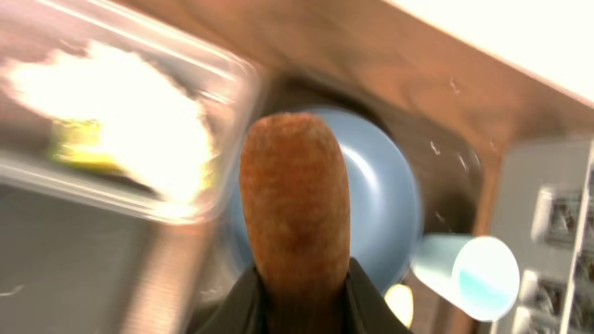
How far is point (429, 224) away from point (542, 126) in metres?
0.245

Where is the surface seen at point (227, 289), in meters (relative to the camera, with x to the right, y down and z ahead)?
(-0.076, 0.130, 0.319)

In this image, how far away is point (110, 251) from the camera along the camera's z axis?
0.966 feet

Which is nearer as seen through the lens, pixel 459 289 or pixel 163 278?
pixel 163 278

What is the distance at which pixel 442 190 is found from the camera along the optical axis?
1.287ft

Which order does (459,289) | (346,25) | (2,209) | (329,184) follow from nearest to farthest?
(329,184) < (2,209) < (459,289) < (346,25)

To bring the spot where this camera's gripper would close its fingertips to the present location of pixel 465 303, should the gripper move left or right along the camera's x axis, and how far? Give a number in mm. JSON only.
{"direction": "right", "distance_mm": 169}

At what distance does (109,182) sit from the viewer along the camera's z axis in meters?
0.299

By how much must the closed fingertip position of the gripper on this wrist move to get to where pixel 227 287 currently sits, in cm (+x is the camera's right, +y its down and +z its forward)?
(-7.5, 9.3, 22.4)

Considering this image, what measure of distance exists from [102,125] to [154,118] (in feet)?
0.155

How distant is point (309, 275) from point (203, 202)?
0.267 metres

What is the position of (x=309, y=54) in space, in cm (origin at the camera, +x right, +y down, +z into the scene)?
(1.2, -13.7, 36.4)

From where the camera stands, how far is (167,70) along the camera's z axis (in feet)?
1.054

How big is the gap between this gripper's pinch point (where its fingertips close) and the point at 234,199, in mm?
239

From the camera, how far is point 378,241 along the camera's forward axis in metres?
0.347

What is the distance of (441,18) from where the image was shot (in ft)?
1.275

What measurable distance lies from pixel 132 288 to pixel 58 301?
0.205ft

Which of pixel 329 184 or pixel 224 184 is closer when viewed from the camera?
pixel 329 184

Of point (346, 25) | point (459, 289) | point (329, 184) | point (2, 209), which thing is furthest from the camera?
point (346, 25)

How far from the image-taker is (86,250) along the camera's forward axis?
11.39 inches

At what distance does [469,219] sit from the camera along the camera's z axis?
1.305 feet

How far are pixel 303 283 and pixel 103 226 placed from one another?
0.297m

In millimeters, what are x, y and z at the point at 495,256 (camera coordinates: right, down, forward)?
(209, 95, 319)

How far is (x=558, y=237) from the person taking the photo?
13.26 inches

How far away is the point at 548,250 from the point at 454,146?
157 millimetres

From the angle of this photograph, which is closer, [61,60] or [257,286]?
[257,286]

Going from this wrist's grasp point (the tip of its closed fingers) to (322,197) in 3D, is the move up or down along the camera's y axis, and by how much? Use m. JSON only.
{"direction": "up", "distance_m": 0.027}
